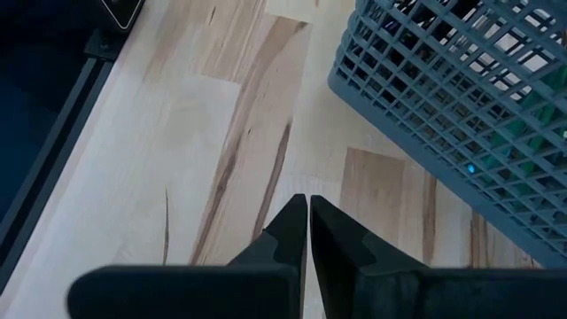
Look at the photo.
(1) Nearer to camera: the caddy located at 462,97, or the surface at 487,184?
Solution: The caddy located at 462,97.
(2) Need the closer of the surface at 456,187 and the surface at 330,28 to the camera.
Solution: The surface at 456,187.
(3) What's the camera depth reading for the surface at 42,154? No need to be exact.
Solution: 190 millimeters.
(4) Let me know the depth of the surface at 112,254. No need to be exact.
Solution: 176 millimeters.
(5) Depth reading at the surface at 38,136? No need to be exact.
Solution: 193 millimeters.
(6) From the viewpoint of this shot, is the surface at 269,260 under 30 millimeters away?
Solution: No.
